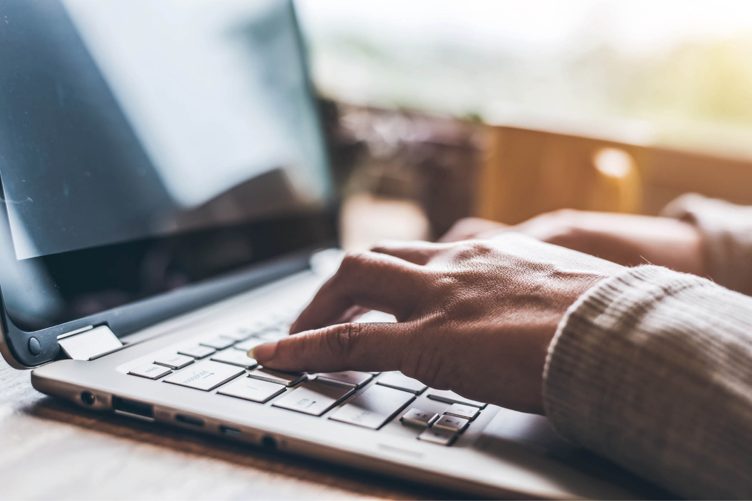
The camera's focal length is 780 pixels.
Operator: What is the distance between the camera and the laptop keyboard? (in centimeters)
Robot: It's about 21.3 centimeters away.
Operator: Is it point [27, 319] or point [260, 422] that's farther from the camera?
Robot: The farther one is point [27, 319].
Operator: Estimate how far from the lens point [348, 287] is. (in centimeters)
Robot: Point [348, 287] sits about 24.5 centimeters away.
